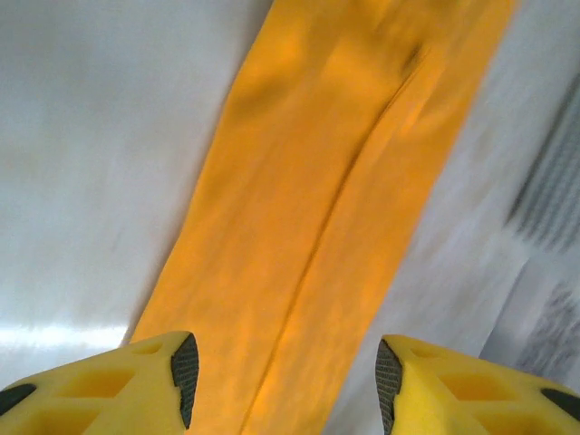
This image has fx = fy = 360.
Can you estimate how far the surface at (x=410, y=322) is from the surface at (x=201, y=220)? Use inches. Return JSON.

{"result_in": 11.6}

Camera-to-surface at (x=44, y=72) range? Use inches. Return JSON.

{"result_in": 4.9}

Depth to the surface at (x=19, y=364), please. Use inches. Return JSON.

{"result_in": 6.0}

